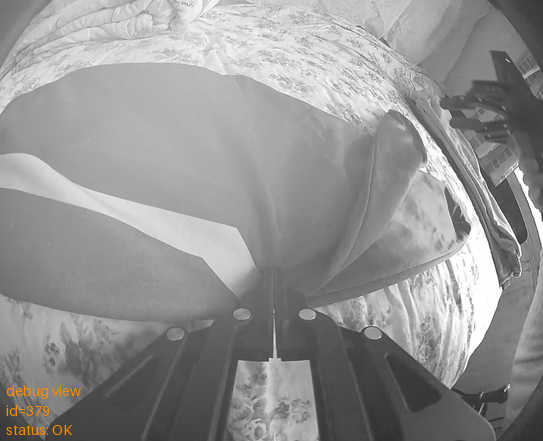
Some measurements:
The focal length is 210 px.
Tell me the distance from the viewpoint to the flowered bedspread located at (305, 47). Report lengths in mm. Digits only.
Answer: 385
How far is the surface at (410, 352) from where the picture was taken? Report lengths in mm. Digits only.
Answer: 112
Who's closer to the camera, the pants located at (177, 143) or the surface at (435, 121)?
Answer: pants located at (177, 143)
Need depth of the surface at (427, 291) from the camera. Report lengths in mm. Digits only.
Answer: 146
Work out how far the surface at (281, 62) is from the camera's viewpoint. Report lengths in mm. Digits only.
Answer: 261
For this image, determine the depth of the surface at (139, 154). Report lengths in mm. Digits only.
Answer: 83
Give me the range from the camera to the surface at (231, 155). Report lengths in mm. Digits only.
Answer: 112
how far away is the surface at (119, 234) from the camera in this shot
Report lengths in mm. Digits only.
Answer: 73
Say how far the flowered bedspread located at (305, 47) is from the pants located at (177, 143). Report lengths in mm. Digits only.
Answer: 517
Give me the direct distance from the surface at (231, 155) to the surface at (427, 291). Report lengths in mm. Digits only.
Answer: 200
